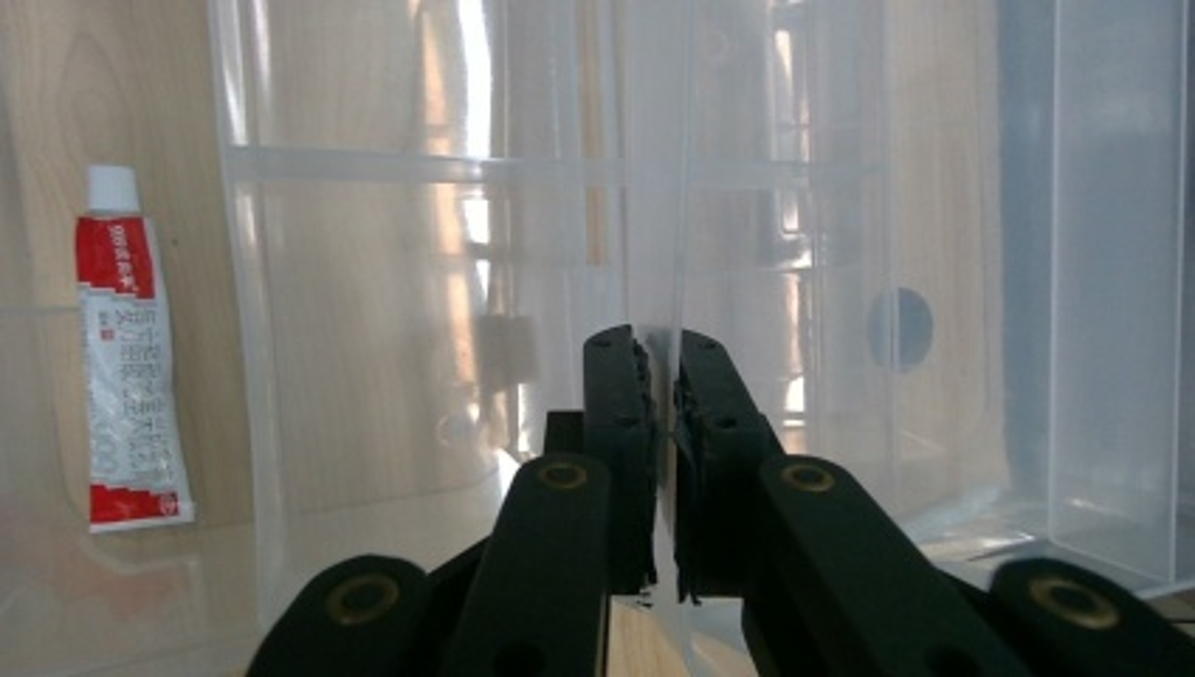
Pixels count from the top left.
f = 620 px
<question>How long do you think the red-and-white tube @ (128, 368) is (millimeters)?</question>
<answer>136 millimeters</answer>
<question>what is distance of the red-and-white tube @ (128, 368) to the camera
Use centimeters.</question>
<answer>22.3 centimeters</answer>
